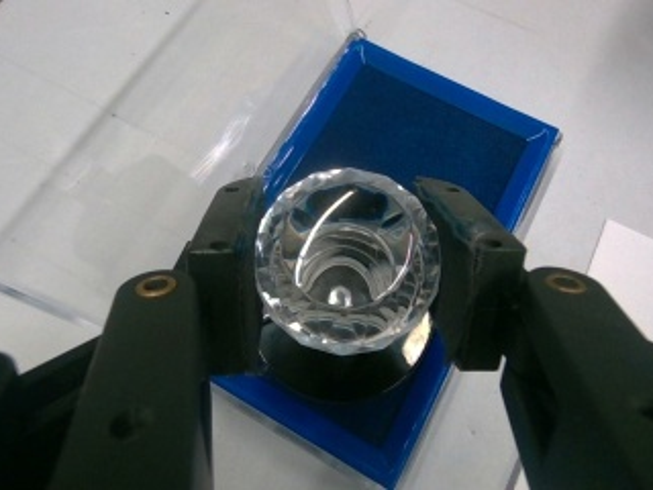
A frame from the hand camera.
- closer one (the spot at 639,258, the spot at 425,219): the spot at 425,219
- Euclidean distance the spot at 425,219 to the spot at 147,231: 4.2 in
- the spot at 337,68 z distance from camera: 6.4 in
